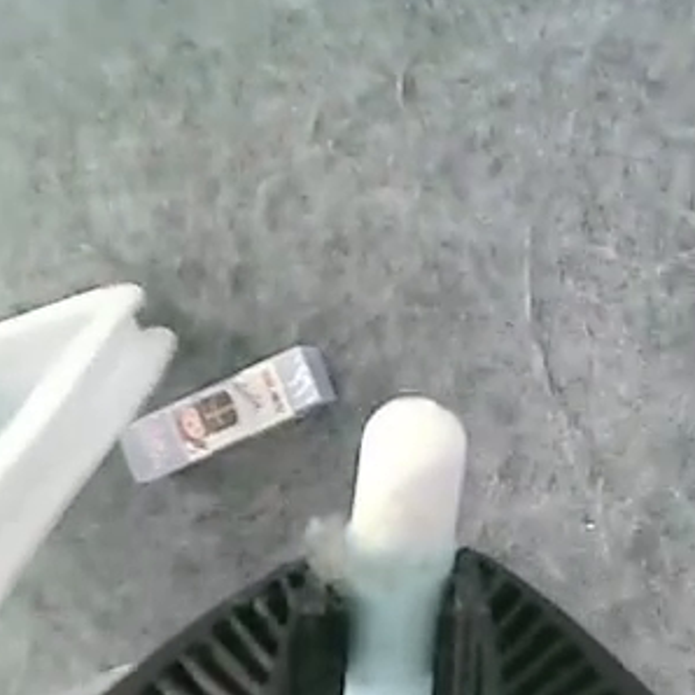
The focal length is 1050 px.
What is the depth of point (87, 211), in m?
0.321
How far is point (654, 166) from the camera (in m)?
0.279
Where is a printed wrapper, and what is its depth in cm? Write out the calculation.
Location: (227, 411)
Edges: (124, 459), (326, 368)
Span in the image = √((326 − 124)² + (459 − 368)²) = 222 px
Physical span ≈ 6.5 cm
Depth = focal length × physical span / span in the image = 1050 × 6.5 / 222 = 30.7 cm
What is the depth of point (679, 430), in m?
0.275
